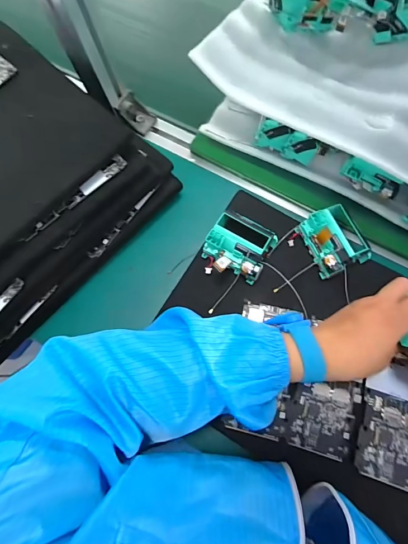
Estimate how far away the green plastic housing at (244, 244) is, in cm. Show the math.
Edge pixels: (205, 237), (262, 268)
Real span ≈ 7.3 cm
Span in pixels = √((262 - 205)² + (268 - 237)²) = 65 px
Focal length ≈ 330 px
Distance = focal length × real span / span in pixels = 330 × 7.3 / 65 = 37.1 cm
